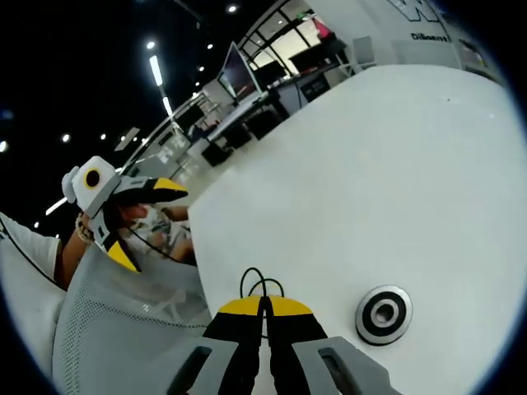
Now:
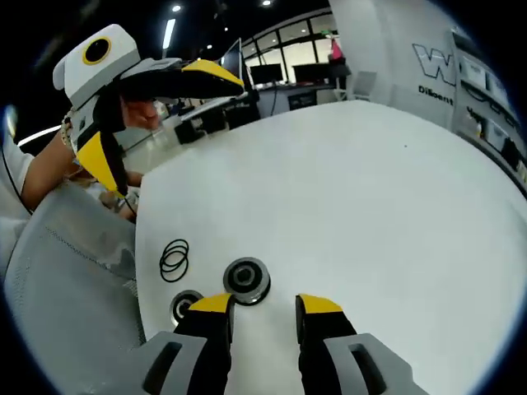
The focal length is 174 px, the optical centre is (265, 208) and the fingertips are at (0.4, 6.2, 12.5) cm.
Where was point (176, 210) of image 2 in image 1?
[230, 238]
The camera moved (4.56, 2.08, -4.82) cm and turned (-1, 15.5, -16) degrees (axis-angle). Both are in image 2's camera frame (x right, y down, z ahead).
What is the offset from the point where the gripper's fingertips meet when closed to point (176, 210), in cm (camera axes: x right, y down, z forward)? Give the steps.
Match in image 1: (230, 238)
Lens distortion: small
Corrected for the turn = (230, 238) rotated by (1, -15.5, 16) degrees = (170, 219)
Parallax in y = 219 − 210 = 9 px, too small to triangulate
Depth by eye ≈ 26.7 cm
Right of the camera ≈ -15.0 cm
Down from the camera ≈ 0.3 cm
Offset = (right, down, depth) − fingertips = (-15.0, 0.3, 26.7) − (0.4, 6.2, 12.5) = (-15.4, -5.9, 14.2) cm
Between the fingers? no
